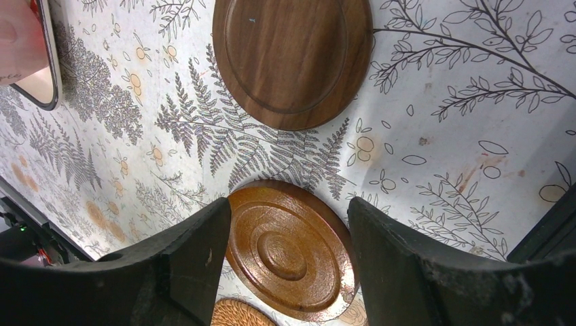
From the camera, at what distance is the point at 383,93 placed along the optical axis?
136 mm

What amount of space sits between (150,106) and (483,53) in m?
0.217

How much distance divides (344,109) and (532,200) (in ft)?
0.293

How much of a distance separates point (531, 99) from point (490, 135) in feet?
0.061

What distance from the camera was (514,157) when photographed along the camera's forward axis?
4.70 inches

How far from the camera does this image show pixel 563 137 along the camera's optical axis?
109 mm

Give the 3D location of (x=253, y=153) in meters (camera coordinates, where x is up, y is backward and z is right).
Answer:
(0.009, -0.191, -0.025)

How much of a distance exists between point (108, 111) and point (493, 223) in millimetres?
295

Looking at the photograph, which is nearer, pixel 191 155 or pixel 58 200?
pixel 191 155

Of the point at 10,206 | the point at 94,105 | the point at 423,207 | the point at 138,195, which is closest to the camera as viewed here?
the point at 423,207

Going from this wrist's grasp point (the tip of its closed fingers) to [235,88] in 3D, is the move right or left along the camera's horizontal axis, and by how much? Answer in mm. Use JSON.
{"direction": "left", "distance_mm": 31}

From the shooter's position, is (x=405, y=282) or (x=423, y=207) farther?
(x=423, y=207)

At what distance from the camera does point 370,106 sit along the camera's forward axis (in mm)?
141

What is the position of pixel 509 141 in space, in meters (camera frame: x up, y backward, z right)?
(0.010, -0.118, 0.089)

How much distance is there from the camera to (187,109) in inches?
8.17

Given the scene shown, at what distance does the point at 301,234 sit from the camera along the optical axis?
0.610 ft

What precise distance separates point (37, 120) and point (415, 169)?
0.420m

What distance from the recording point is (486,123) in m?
0.120

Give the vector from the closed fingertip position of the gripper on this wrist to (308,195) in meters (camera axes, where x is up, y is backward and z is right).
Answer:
(0.001, -0.030, 0.012)

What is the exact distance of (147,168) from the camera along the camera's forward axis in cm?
26.4

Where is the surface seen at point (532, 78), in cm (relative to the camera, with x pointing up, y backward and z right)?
(3.2, -10.7, 8.9)

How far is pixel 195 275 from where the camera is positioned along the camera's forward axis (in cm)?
9.4

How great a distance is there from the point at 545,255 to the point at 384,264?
70mm

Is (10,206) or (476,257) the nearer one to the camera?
(476,257)

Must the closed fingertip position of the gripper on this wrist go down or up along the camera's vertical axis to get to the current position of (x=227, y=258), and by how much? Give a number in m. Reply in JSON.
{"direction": "down", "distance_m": 0.055}

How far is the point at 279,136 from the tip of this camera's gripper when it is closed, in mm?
45

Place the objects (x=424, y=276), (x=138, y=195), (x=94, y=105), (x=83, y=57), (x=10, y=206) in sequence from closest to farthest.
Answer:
1. (x=424, y=276)
2. (x=83, y=57)
3. (x=94, y=105)
4. (x=138, y=195)
5. (x=10, y=206)
